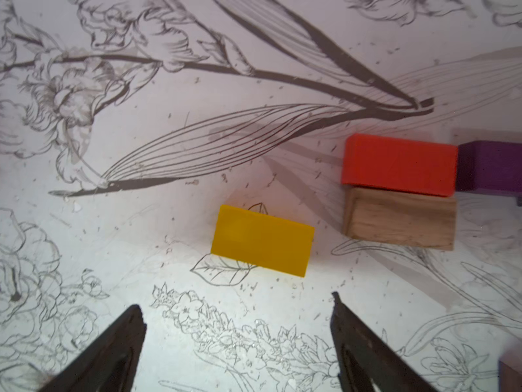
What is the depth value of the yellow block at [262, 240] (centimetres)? About 13.7 centimetres from the camera.
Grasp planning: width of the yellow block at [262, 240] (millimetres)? 30 millimetres or so.
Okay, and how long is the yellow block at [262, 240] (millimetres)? 60 millimetres or so.
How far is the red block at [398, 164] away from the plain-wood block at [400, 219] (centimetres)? Roughly 3.1 centimetres.
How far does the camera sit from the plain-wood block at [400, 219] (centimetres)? The plain-wood block at [400, 219] sits about 13.3 centimetres away.
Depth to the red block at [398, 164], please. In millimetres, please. It's roughly 134 millimetres from the lens.
